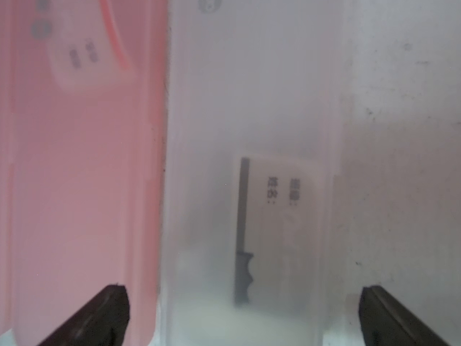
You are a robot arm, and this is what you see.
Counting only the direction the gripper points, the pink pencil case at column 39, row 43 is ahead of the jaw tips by 0.083 m.
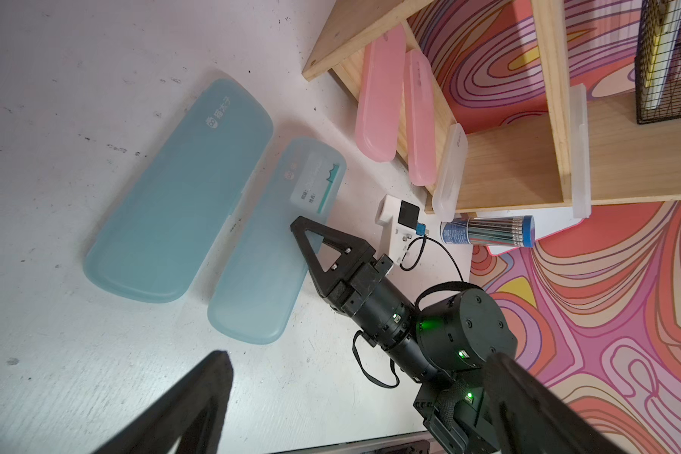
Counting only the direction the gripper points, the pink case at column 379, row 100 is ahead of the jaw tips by 0.326 m.
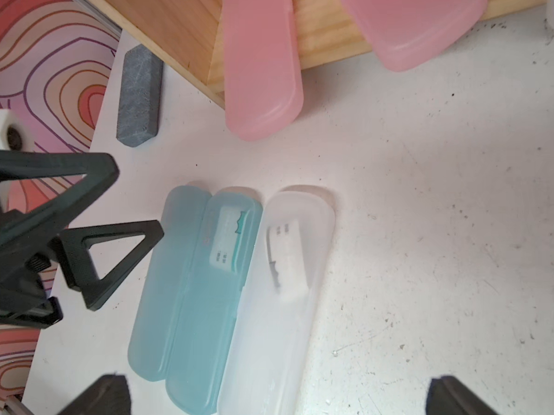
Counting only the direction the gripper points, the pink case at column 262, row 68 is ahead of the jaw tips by 0.245 m.
